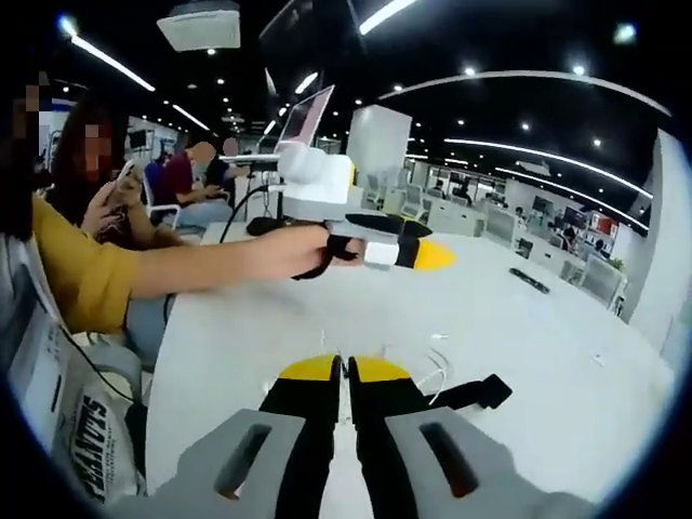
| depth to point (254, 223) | 0.487 m |
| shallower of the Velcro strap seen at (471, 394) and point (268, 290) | the Velcro strap seen at (471, 394) |
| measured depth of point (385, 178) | 4.198 m |
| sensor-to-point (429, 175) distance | 4.906 m |
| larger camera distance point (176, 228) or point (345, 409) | point (176, 228) |
